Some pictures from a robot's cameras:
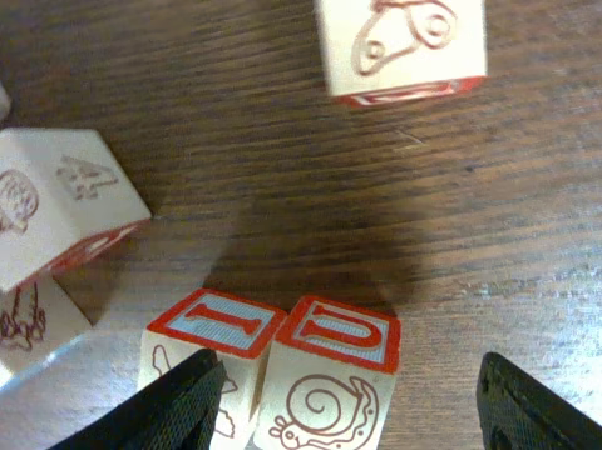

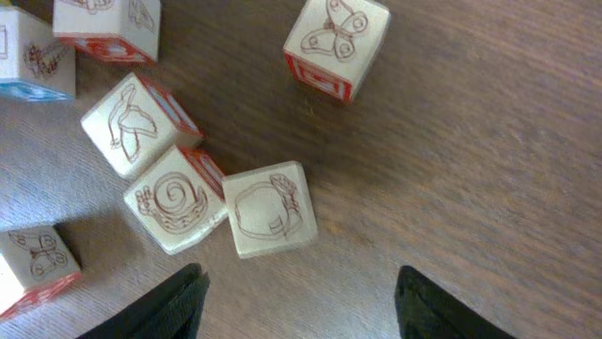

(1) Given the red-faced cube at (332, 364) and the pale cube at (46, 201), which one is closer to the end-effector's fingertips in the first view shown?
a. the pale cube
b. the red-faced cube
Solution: b
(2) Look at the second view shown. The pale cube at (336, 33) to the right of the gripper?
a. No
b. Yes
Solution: b
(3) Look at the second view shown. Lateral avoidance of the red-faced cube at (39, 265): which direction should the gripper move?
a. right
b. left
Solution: a
